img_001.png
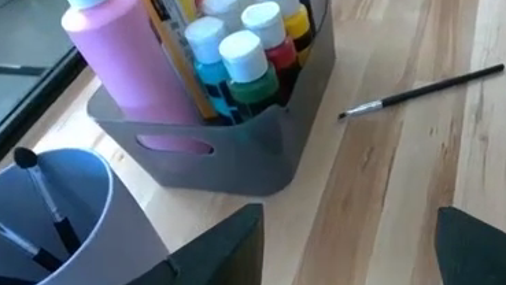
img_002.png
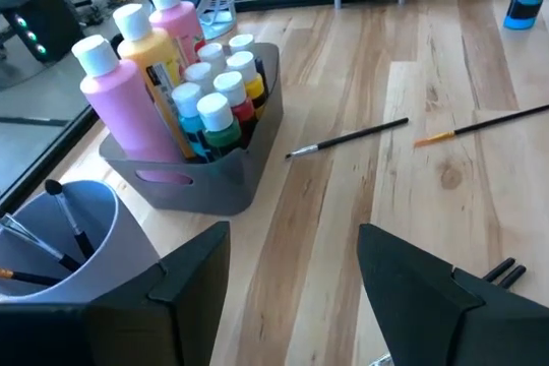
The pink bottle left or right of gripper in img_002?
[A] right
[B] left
[B]
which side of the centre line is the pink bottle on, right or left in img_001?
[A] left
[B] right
[A]
